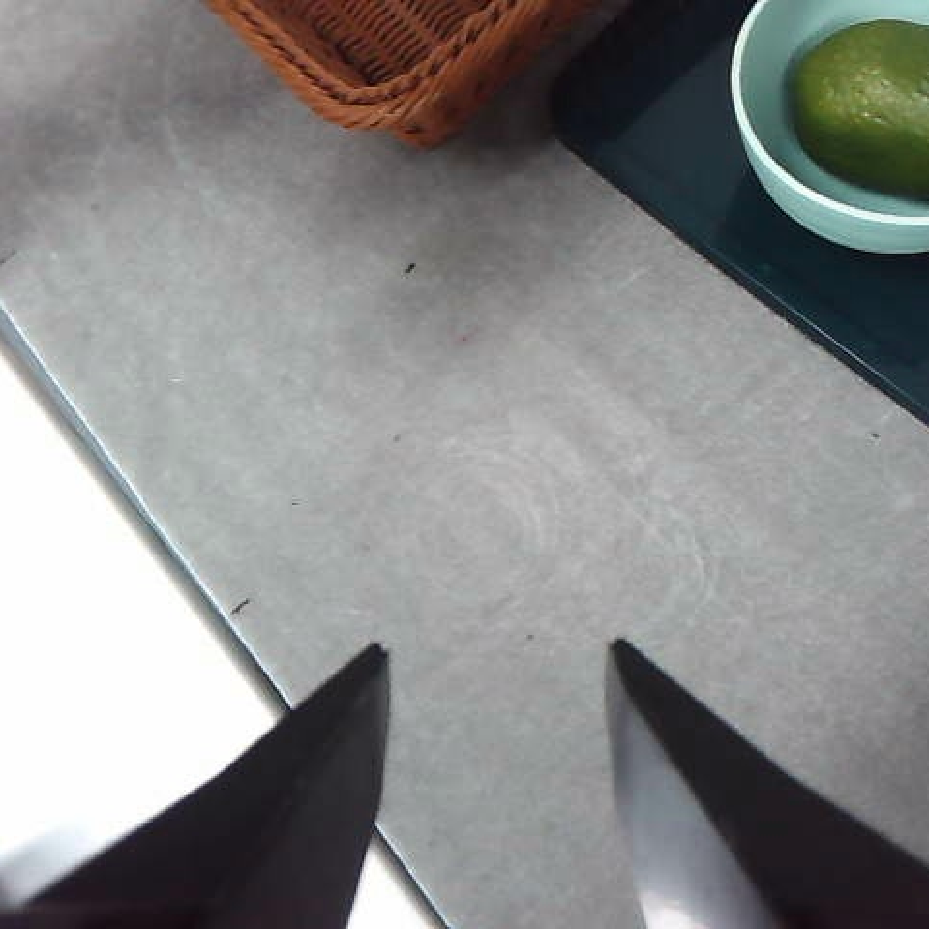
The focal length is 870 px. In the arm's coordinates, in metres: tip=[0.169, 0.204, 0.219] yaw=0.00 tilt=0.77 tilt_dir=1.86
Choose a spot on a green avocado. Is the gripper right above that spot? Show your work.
Green avocado: at (906, 107)
Where the gripper would land: (641, 744)
Gap right in the picture ~ 0.103 m
Gap up in the picture ~ 0.199 m
Picture right, in the arm's axes = (cos(yaw), sin(yaw)) = (cos(0.00), sin(0.00)) = (1.000, 0.000)
Picture up, in the arm's axes = (-sin(yaw), cos(yaw)) = (0.000, 1.000)
Move = gap right * picture right + gap up * picture up = 0.103 * (1.000, 0.000) + 0.199 * (0.000, 1.000) = (0.103, 0.199) m
New position = tip + move = (0.169, 0.204) + (0.103, 0.199) = (0.272, 0.403) m
Distance to move = sqrt(0.103**2 + 0.199**2) = 0.224 m
Lined up (within 0.02 m)? 0.224 >= 0.02, so no
